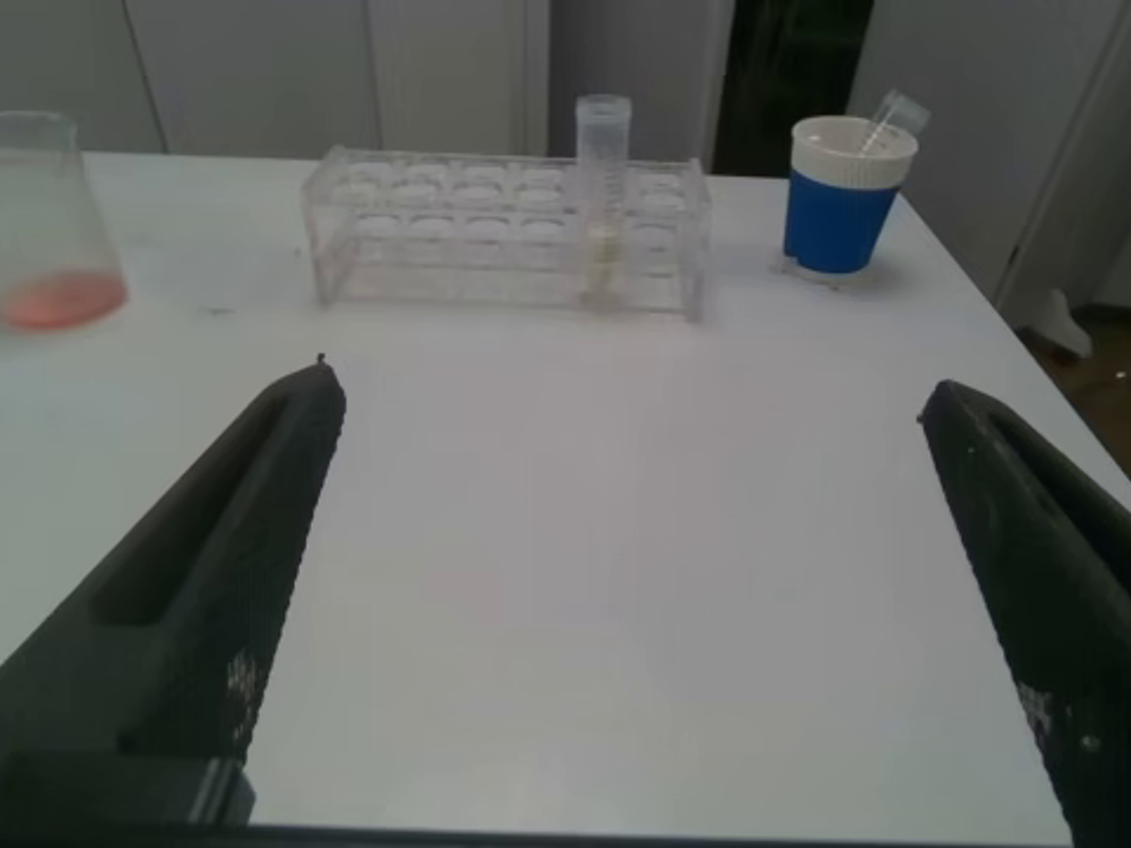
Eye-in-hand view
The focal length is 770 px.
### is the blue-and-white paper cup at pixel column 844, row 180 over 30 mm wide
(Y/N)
Y

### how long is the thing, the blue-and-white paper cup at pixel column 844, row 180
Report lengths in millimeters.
102

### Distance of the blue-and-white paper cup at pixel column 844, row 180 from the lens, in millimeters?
471

